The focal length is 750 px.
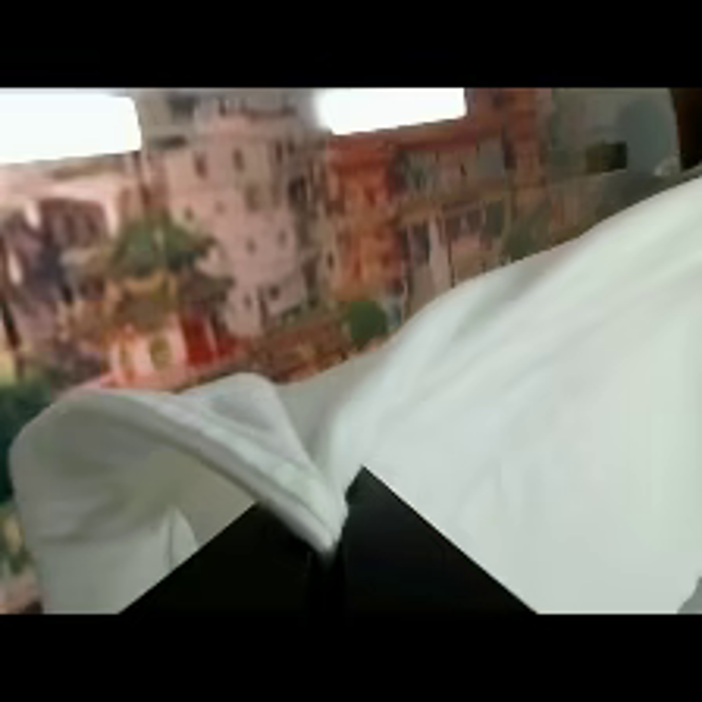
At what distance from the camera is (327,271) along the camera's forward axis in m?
0.315

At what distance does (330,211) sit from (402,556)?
0.708ft

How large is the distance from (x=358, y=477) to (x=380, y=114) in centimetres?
23.5

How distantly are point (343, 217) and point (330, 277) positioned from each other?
27mm

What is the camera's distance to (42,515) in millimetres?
143

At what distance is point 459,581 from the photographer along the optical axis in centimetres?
11.6

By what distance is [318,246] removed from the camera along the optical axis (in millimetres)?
311

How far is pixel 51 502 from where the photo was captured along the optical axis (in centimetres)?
14.3

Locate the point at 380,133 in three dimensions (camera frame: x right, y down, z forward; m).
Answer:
(0.024, -0.104, 0.341)

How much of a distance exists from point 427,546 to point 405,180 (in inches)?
10.16

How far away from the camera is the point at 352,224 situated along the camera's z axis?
1.069 ft

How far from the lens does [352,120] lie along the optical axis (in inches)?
12.86

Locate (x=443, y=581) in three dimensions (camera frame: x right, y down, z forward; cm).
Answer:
(1.8, 3.4, 11.6)

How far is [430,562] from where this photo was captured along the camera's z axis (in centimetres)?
12.1

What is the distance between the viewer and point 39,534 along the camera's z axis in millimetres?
143

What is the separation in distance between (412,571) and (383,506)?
2.1 cm

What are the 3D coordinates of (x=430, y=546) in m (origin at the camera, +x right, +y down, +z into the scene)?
(0.017, 0.030, 0.124)
